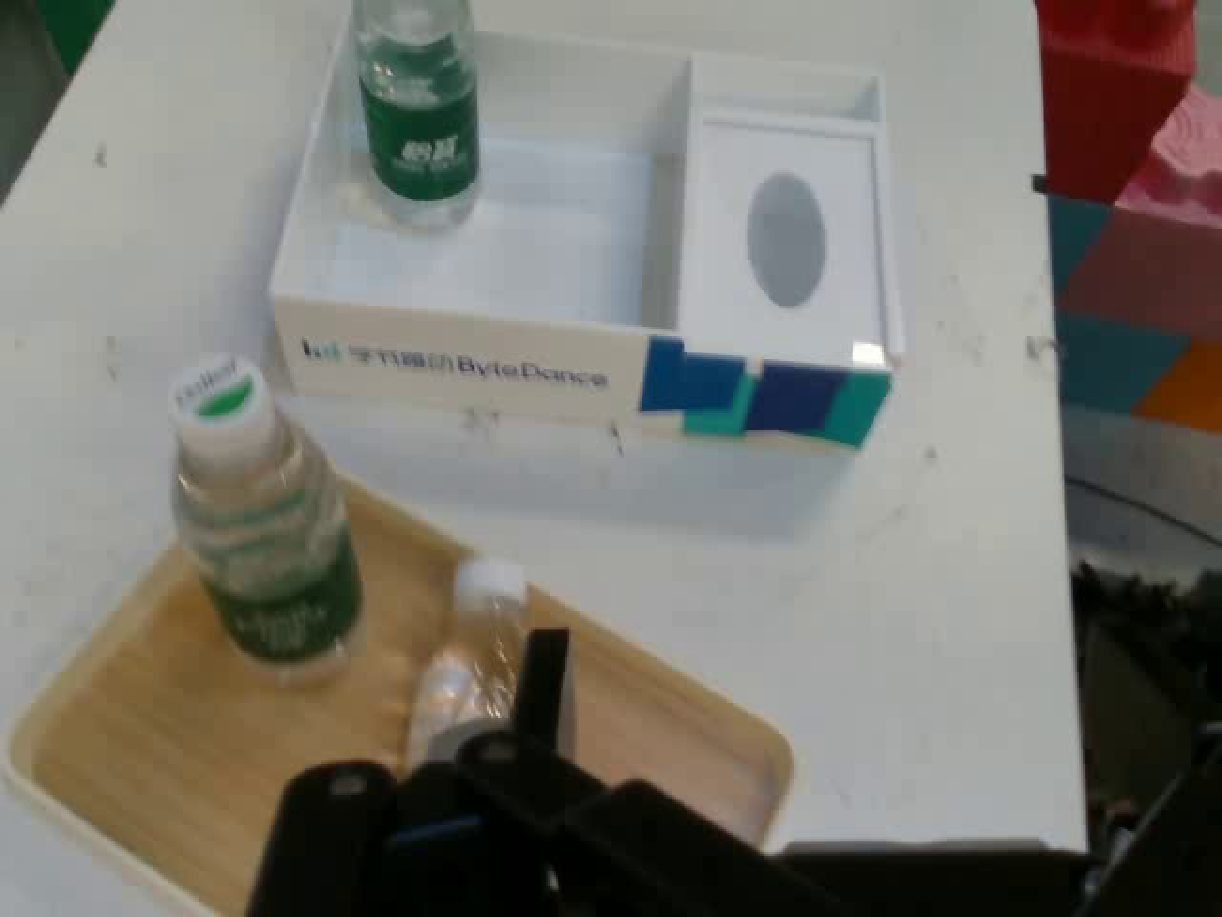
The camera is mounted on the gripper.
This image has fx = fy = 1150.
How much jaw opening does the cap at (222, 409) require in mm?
The physical width of the cap at (222, 409) comes out to 31 mm.
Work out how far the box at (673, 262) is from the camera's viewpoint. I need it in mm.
The camera sees the box at (673, 262) at a depth of 618 mm.
